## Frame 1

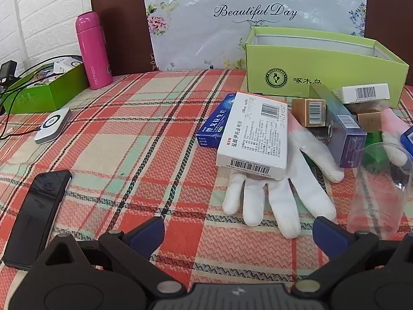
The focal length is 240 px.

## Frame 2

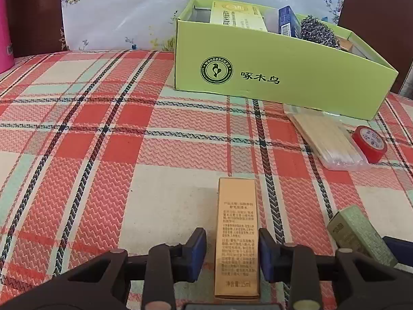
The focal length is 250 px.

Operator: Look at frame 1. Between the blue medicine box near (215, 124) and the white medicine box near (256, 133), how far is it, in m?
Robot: 0.070 metres
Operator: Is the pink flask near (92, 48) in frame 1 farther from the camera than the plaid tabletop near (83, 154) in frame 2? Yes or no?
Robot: Yes
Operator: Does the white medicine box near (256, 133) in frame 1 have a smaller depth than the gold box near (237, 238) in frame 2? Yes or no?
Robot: No
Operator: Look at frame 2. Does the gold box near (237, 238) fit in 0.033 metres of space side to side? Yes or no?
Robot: Yes
